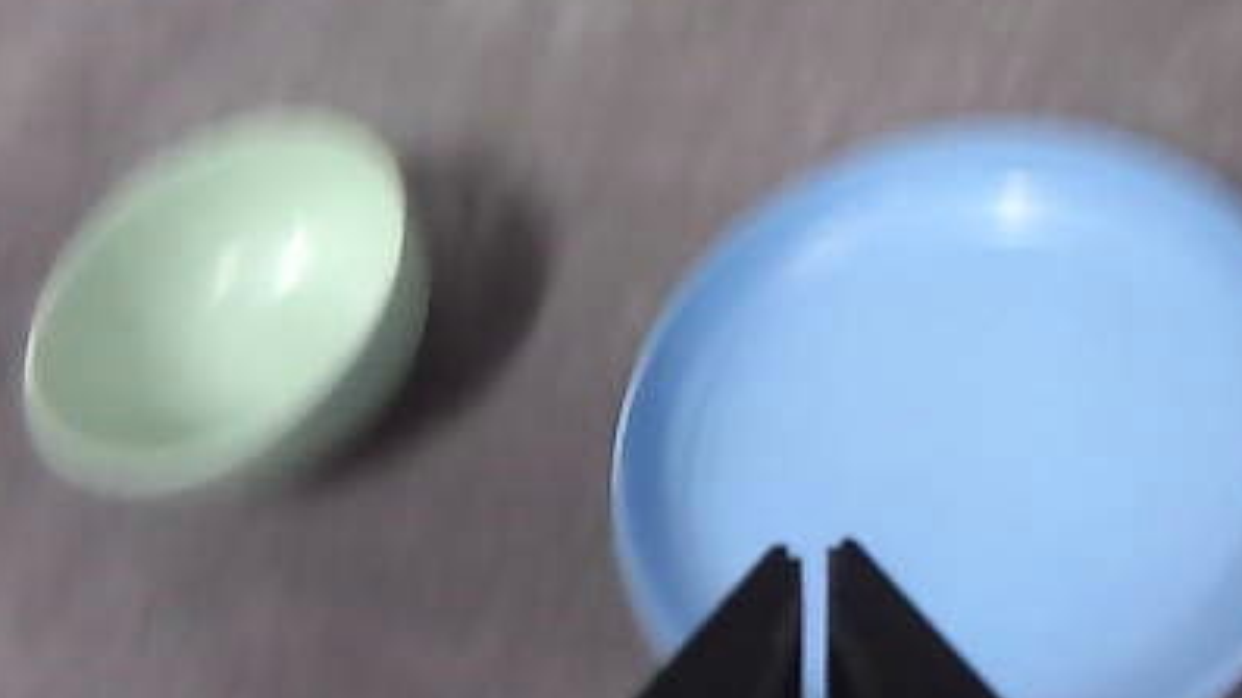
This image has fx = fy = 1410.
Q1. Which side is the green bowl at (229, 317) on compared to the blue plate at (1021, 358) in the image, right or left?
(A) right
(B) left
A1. B

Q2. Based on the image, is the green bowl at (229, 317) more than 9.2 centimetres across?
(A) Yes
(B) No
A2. A

